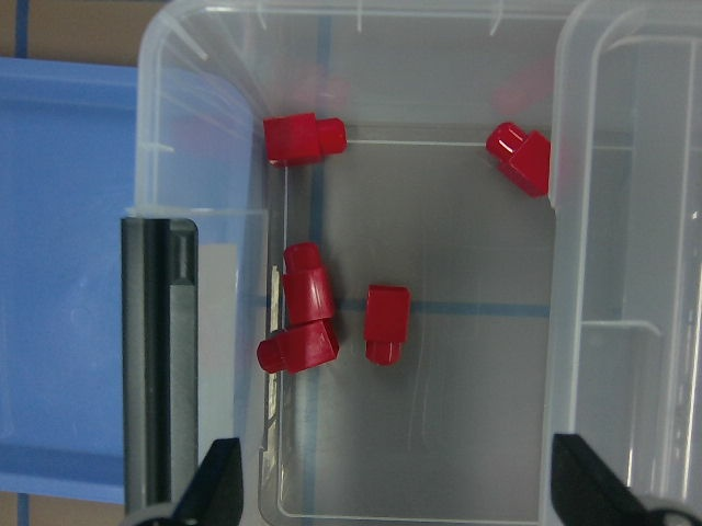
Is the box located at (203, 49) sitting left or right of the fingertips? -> I'd say left.
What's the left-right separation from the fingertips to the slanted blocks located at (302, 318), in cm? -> That's 5.1 centimeters to the left.
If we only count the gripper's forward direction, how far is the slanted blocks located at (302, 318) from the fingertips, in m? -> 0.205 meters or so.
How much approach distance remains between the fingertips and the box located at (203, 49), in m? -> About 0.106 meters.
